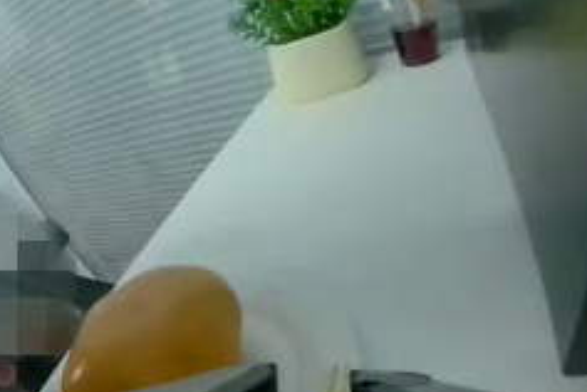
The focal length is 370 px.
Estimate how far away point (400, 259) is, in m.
0.20
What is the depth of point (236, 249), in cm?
25.6
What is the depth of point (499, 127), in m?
0.22
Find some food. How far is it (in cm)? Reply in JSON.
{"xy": [172, 326], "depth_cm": 12.4}
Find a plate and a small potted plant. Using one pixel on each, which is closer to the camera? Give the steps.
Plate: at (293, 331), depth ≈ 17.3 cm
Small potted plant: at (288, 13), depth ≈ 42.5 cm
Comparison: 17.3 < 42.5
Answer: plate
